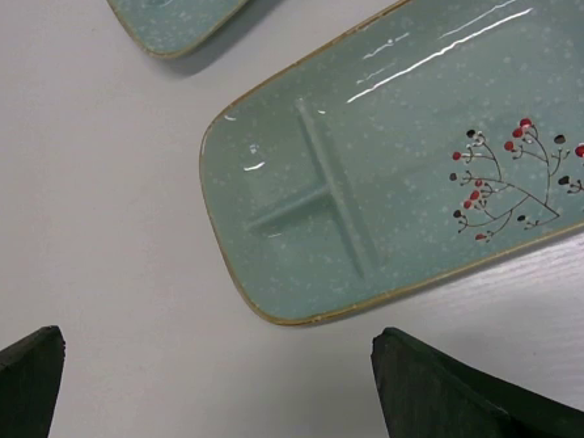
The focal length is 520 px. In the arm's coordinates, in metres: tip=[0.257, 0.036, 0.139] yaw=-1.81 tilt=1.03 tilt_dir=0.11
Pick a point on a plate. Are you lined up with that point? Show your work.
Plate: at (457, 133)
Going straight down, the gripper lands at: (360, 322)
Error right in the picture ≈ 0.054 m
Error up in the picture ≈ 0.095 m
Picture right, in the arm's axes = (cos(yaw), sin(yaw)) = (cos(-1.81), sin(-1.81)) = (-0.237, -0.972)
Picture up, in the arm's axes = (-sin(yaw), cos(yaw)) = (0.972, -0.237)
Move = error right × picture right + error up × picture up = 0.054 × (-0.237, -0.972) + 0.095 × (0.972, -0.237) = (0.080, -0.075) m
New position = tip + move = (0.257, 0.036) + (0.080, -0.075) = (0.337, -0.039) m
Distance to move = √(0.080² + (-0.075)²) = 0.110 m
Lined up (within 0.02 m)? 0.110 ≥ 0.02, so no
